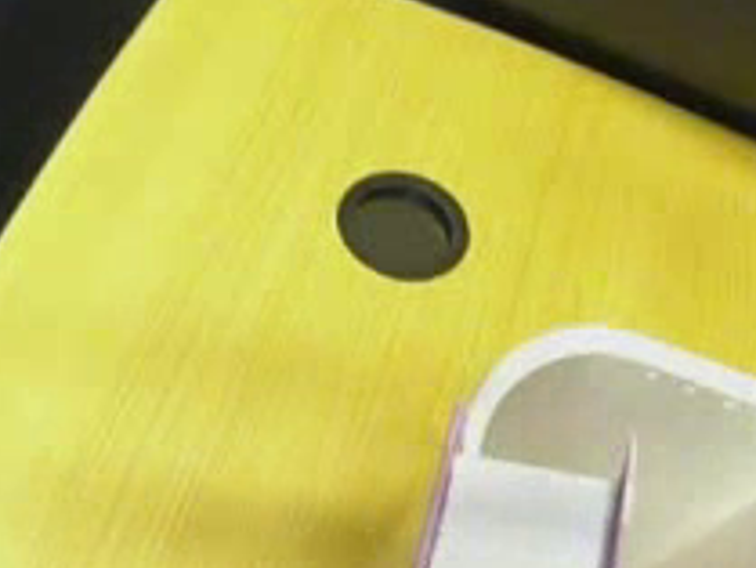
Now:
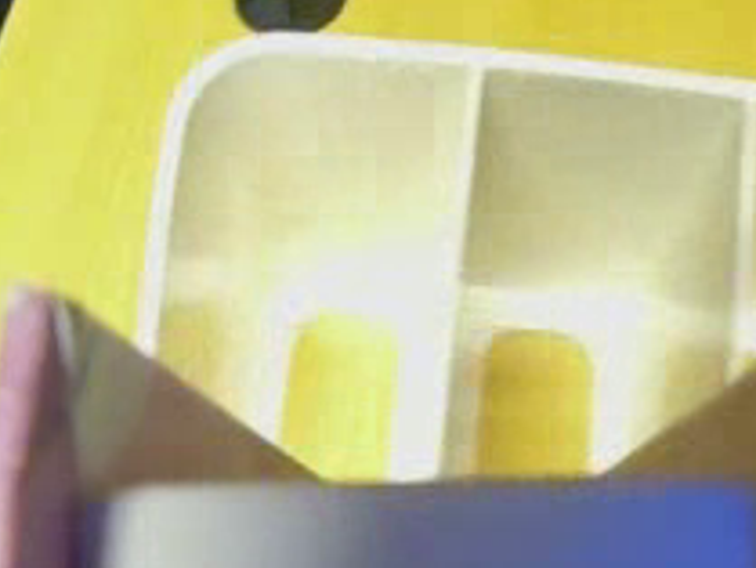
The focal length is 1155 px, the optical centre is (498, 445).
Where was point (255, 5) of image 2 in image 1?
[358, 223]
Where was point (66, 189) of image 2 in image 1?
[101, 388]
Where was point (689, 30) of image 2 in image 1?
out of view
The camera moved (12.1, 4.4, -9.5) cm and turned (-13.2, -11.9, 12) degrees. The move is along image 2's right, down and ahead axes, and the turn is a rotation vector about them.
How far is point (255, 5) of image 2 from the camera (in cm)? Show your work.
Same point in image 1: (358, 223)
Lens distortion: too large to triangulate
Depth ≈ 52.2 cm
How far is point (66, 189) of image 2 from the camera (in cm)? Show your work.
Same point in image 1: (101, 388)
Lens distortion: too large to triangulate
Depth ≈ 48.1 cm
